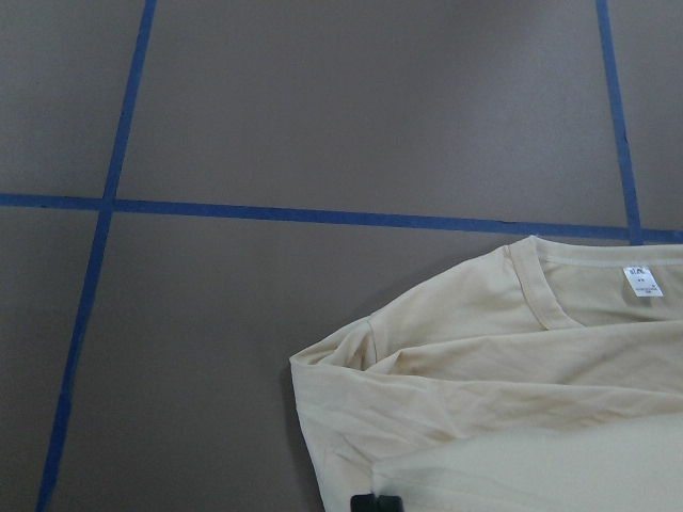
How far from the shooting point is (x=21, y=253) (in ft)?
1.21

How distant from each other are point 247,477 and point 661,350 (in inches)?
11.66

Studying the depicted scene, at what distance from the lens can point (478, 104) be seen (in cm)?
40.7

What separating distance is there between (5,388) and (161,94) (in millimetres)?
250

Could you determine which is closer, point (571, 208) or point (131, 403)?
point (131, 403)

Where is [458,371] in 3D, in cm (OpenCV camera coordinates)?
(7.9, 7.7, 33.9)

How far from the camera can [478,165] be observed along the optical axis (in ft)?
1.28

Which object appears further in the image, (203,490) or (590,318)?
(590,318)

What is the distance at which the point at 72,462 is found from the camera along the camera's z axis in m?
0.33

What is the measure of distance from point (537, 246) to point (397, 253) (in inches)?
4.03

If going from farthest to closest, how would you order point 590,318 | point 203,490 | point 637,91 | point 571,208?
1. point 637,91
2. point 571,208
3. point 590,318
4. point 203,490

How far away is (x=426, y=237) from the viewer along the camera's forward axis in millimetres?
374

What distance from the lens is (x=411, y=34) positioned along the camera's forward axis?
0.43 meters

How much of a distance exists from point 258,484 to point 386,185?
23.2 cm

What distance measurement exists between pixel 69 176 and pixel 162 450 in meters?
0.22

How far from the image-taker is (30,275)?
1.196 feet

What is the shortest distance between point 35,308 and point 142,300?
7.7cm

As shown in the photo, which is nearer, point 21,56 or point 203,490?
point 203,490

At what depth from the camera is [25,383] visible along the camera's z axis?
342mm

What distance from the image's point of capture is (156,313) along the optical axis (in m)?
0.36

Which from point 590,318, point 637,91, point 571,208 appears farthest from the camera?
point 637,91

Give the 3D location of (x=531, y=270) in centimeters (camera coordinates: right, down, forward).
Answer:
(13.7, 0.8, 35.8)

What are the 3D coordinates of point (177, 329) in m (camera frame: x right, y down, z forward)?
(-0.117, 0.050, 0.353)
